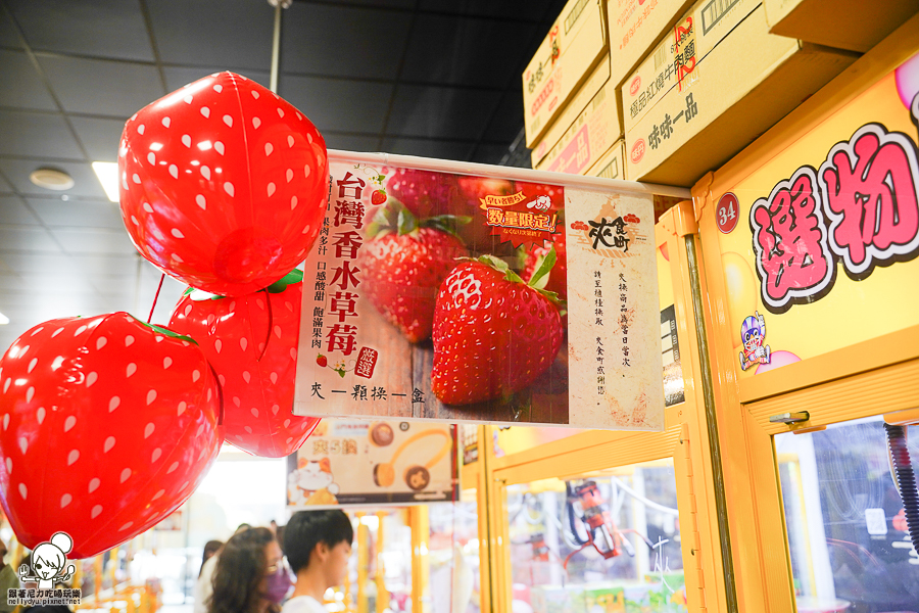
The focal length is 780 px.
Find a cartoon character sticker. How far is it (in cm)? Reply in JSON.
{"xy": [754, 341], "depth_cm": 124.9}
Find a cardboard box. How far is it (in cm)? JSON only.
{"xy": [571, 111], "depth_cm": 176.4}
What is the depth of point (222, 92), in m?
1.094
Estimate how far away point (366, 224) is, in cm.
131.7
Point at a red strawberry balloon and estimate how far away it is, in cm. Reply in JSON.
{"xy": [223, 185], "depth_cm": 103.7}
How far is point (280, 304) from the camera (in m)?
1.266
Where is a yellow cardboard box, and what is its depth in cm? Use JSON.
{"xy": [586, 135], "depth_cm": 167.3}
